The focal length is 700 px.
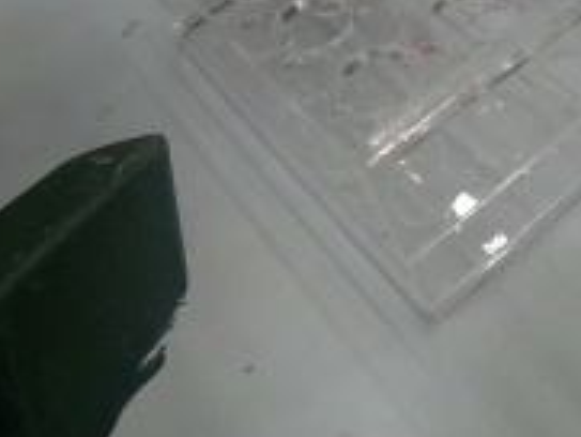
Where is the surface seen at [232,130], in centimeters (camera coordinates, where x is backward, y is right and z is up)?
(-23.5, -1.8, 2.9)

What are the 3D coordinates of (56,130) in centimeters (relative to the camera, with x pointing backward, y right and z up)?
(-26.1, -7.8, 3.1)

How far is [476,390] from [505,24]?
0.088 m

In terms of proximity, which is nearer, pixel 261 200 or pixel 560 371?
pixel 560 371

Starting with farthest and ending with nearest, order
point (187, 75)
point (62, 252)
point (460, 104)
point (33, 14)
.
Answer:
point (33, 14), point (187, 75), point (460, 104), point (62, 252)

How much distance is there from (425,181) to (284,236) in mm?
44

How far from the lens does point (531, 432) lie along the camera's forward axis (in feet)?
0.517

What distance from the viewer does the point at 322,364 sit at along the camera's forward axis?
184 millimetres

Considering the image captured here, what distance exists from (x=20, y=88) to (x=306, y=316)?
15.2 centimetres

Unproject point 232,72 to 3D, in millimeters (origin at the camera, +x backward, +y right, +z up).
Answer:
(-248, -19, 51)

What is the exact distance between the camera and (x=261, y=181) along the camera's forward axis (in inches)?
8.69

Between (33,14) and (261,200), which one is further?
(33,14)

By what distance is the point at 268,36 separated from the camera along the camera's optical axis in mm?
153

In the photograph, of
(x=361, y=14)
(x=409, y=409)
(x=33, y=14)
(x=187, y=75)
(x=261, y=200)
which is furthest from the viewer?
(x=33, y=14)

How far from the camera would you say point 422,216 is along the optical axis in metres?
0.193

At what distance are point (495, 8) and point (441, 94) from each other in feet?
0.084

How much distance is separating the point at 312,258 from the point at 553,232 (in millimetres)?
67

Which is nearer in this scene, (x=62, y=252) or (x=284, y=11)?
(x=62, y=252)

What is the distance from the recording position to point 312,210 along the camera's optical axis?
0.686 ft

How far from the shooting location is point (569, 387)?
0.159 meters

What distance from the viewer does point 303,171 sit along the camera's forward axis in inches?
8.57

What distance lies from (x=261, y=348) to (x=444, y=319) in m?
0.049

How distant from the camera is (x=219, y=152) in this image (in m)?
0.232
